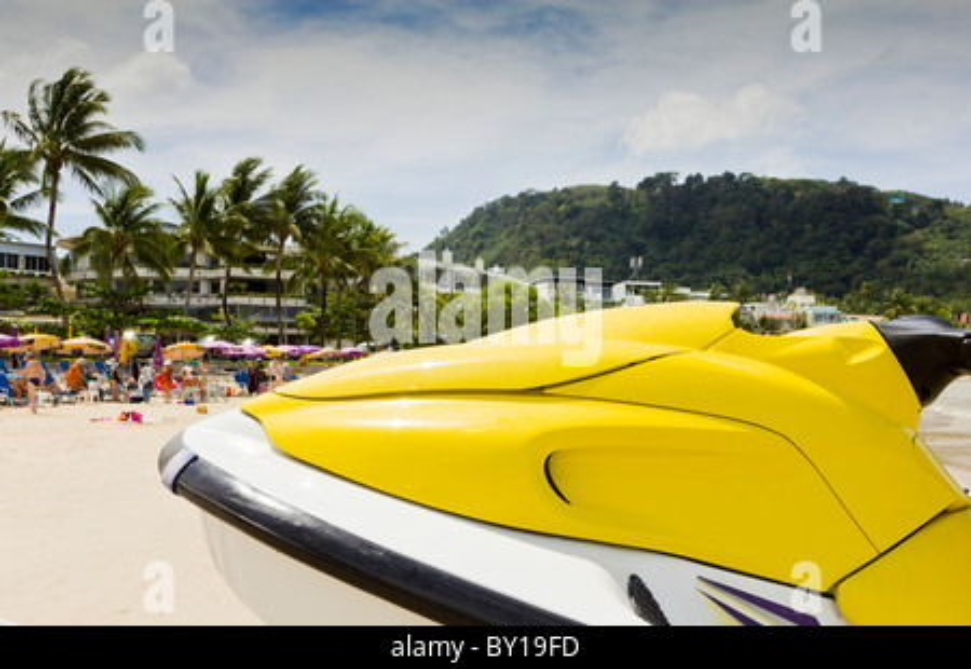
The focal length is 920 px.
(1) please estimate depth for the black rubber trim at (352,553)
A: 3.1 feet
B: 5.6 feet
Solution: B
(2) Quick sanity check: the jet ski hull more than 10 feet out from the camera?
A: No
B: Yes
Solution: A
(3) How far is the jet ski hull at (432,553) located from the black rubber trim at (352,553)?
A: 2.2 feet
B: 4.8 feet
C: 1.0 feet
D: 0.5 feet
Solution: D
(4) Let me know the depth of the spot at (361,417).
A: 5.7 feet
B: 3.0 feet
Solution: A
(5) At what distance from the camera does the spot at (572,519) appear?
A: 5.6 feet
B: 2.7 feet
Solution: A
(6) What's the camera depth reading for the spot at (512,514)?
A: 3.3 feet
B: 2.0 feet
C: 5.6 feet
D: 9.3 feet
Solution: C
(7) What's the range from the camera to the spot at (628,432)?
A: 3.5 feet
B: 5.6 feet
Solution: B
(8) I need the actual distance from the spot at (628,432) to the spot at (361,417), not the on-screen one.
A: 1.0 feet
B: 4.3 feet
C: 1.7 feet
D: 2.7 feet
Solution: C
